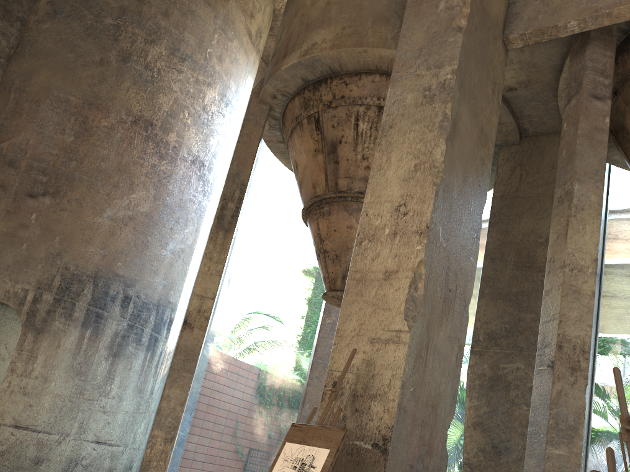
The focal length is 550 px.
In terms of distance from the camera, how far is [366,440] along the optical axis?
3.59 metres

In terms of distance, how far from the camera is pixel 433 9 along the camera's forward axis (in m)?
5.17

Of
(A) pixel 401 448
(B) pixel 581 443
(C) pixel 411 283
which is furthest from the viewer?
(B) pixel 581 443

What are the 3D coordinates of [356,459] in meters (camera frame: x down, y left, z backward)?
(1.52, -0.28, -3.56)

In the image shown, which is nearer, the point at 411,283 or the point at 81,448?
the point at 411,283

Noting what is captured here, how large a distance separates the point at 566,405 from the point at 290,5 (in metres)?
6.99

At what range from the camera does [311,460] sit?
3175 mm

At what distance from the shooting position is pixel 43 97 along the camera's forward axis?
9703 mm

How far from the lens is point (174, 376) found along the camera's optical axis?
6.96m

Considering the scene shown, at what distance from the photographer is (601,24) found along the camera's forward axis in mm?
5347

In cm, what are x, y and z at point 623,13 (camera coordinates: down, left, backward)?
(-197, -277, -520)

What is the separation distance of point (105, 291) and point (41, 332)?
119cm

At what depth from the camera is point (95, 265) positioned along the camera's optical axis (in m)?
9.11

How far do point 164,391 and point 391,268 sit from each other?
413 centimetres

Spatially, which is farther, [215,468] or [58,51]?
[215,468]

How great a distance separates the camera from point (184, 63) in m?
11.0

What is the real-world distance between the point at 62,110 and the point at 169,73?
2089mm

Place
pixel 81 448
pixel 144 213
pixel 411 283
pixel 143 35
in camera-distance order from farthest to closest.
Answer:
pixel 143 35
pixel 144 213
pixel 81 448
pixel 411 283

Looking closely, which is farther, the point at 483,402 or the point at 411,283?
the point at 483,402

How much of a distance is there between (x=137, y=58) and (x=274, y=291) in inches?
590

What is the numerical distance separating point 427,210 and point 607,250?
42264 mm

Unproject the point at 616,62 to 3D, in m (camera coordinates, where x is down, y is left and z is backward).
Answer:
(-1.90, -3.35, -6.37)

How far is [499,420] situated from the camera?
6.66 meters
